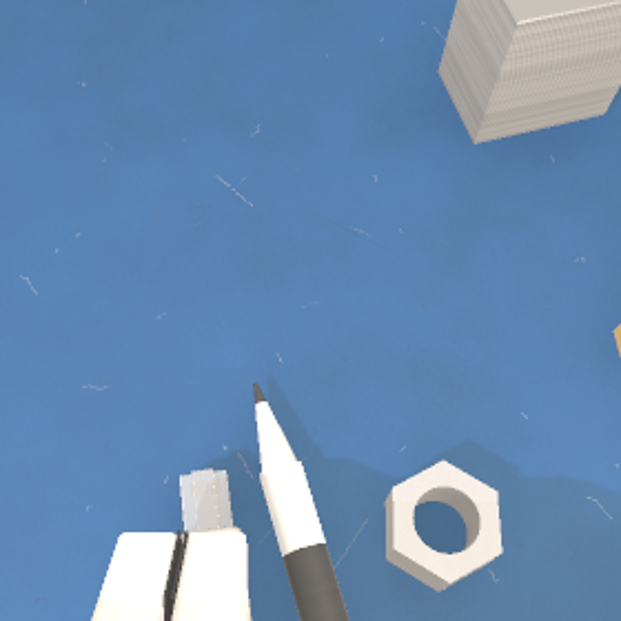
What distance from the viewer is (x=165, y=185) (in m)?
0.251

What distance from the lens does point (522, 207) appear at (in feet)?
0.836

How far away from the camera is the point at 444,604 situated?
0.198m

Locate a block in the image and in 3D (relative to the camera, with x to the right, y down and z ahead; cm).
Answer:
(548,27), at (6.5, -7.7, 22.6)

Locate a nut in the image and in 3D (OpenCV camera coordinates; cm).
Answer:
[464, 502], at (3.8, 4.8, 20.1)

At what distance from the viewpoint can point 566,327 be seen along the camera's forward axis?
9.28 inches

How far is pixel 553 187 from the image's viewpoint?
0.850 ft

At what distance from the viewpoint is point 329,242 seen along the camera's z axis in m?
0.245

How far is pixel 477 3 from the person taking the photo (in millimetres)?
240
